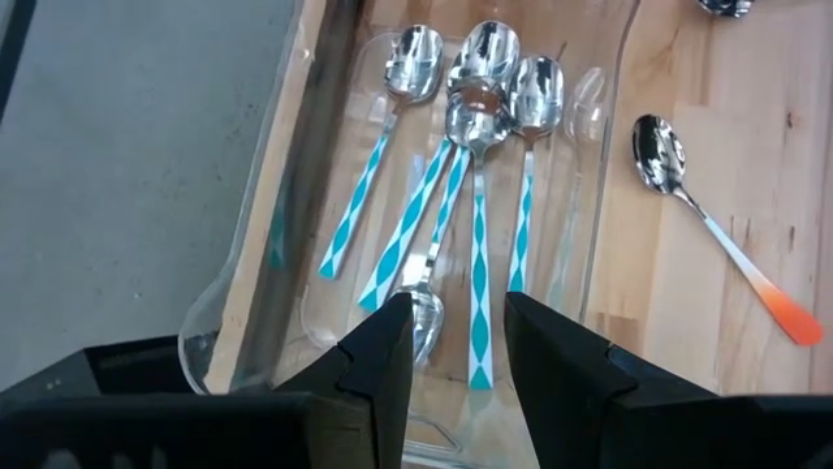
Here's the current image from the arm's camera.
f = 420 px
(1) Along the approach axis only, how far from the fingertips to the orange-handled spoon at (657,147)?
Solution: 164 millimetres more.
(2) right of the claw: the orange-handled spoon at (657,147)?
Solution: Yes
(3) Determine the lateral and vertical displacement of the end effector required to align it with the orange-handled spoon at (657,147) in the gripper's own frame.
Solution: You'd move 134 millimetres to the right and 20 millimetres up.
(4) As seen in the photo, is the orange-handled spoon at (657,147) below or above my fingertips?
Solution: The orange-handled spoon at (657,147) appears above the fingertips in the photo.
